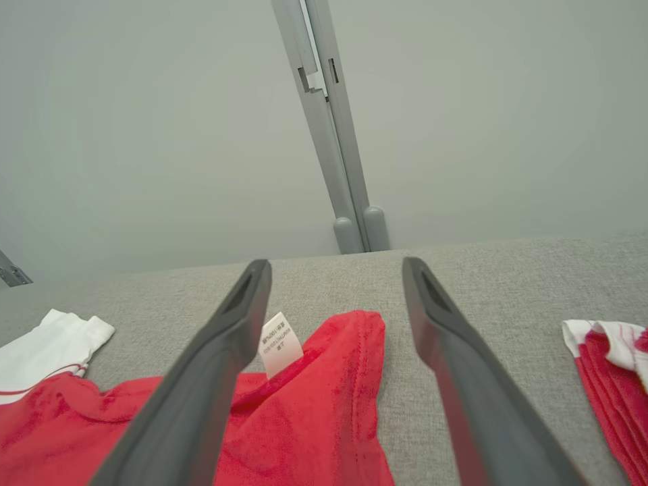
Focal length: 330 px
Find which of the grey vertical post near 331,135 and the small white tag near 280,342 lies farther from the camera. Reply in plain English.
Given the grey vertical post near 331,135 and the small white tag near 280,342, the farther one from the lens is the grey vertical post.

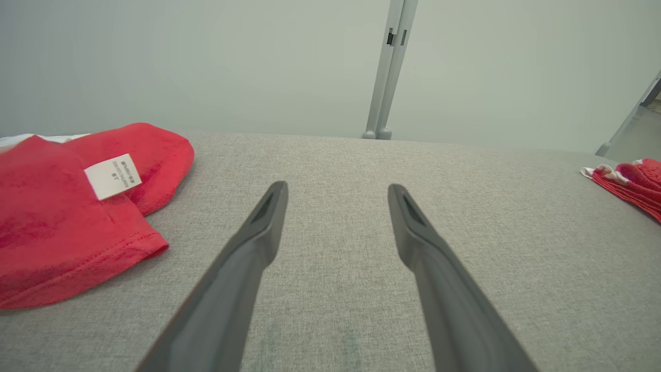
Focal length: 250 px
Find which of pixel 572,269 and pixel 544,230 lies farther from the camera. Reply in plain English.
Given pixel 572,269 and pixel 544,230, the farther one from the lens is pixel 544,230.

